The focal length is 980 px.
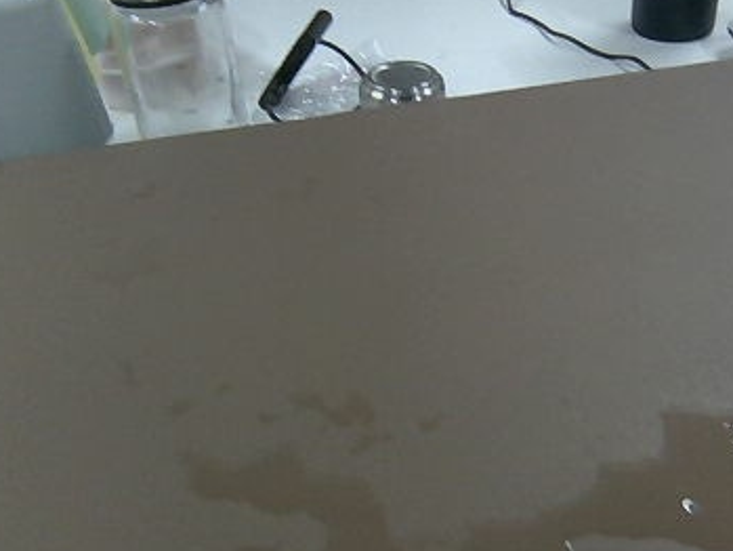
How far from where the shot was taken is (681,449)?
0.29 metres

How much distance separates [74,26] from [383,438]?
380 mm

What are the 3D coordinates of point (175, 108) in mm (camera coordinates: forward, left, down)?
(532, 98, -86)

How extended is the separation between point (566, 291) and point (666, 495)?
104mm

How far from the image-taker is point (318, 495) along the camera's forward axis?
28.7 centimetres

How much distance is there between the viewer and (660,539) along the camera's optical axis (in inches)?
10.21

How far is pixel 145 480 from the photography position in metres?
0.30

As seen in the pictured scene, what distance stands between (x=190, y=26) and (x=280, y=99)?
0.20 m

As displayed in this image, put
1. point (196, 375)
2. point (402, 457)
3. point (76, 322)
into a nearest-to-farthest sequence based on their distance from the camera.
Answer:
1. point (402, 457)
2. point (196, 375)
3. point (76, 322)

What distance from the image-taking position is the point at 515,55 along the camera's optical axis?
796mm

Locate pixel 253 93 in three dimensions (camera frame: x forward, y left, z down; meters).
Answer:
(0.766, 0.084, -0.136)

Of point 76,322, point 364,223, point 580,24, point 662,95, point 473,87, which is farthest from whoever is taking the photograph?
point 580,24

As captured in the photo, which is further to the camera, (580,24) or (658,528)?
(580,24)

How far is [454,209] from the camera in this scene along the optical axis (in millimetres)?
411

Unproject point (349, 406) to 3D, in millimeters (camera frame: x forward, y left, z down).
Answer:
(318, 5, 43)

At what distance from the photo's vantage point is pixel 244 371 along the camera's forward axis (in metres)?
0.34

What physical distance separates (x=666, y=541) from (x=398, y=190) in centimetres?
21.2

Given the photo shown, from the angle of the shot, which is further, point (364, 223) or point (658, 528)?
point (364, 223)

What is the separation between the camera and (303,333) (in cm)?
35.1

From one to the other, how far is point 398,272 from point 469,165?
8.6 cm

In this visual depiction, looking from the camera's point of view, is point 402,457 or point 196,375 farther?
point 196,375

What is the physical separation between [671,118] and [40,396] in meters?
0.30

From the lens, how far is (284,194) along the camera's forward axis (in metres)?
0.43
